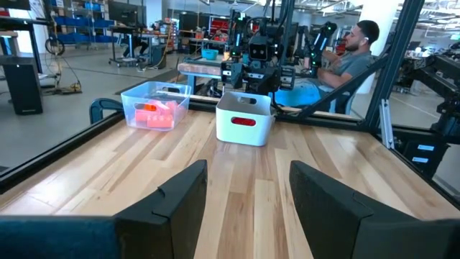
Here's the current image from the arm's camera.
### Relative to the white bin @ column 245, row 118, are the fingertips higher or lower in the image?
Lower

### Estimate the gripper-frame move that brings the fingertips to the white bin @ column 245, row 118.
Right 2.0 cm, down 9.9 cm, forward 42.0 cm

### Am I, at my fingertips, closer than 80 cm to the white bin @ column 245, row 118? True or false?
True

